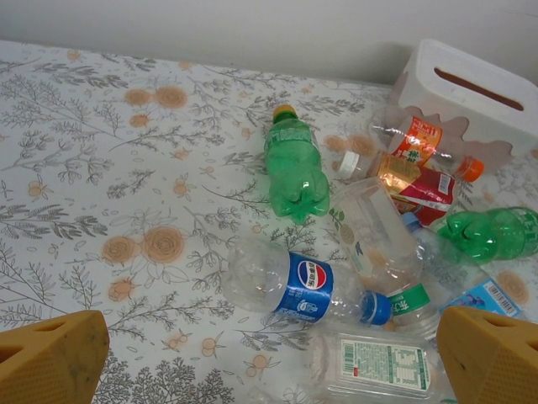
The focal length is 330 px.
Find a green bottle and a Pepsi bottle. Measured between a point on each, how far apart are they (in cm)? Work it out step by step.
Green bottle: at (294, 164), depth ≈ 34.0 cm
Pepsi bottle: at (294, 287), depth ≈ 27.1 cm
Gap in the image plane ≈ 10.8 cm
Depth gap = 34.0 − 27.1 = 6.9 cm
Straight-line distance = √(gap in the image plane² + depth gap²) = √(10.8² + 6.9²) = 12.8 cm
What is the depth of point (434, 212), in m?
0.368
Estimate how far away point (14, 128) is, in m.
0.354
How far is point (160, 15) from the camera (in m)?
0.453
